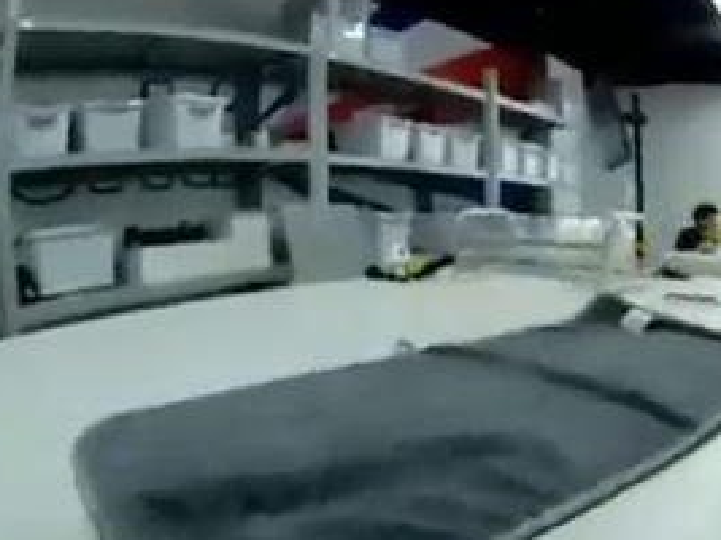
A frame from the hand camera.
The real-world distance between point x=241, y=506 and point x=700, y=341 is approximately 24 inches.
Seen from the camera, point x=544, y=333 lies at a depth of 27 inches.
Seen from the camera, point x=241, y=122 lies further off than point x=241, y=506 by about 118 inches.
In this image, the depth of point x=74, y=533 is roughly 10 inches.
